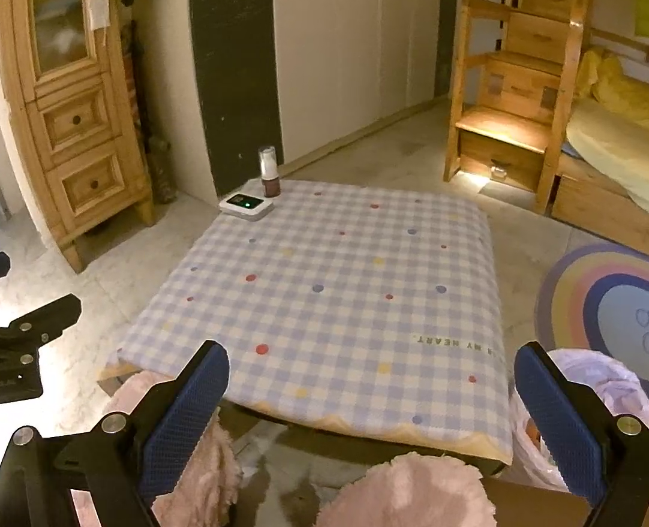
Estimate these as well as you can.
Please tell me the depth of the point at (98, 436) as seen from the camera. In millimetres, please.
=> I'd say 65 millimetres.
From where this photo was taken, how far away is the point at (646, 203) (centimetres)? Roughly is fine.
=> 97 centimetres.
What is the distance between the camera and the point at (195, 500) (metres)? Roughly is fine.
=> Depth: 0.32 metres.
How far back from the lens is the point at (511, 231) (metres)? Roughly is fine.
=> Roughly 1.26 metres.
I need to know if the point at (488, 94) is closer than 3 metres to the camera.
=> Yes
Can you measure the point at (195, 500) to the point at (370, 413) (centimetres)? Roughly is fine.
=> It's about 22 centimetres.
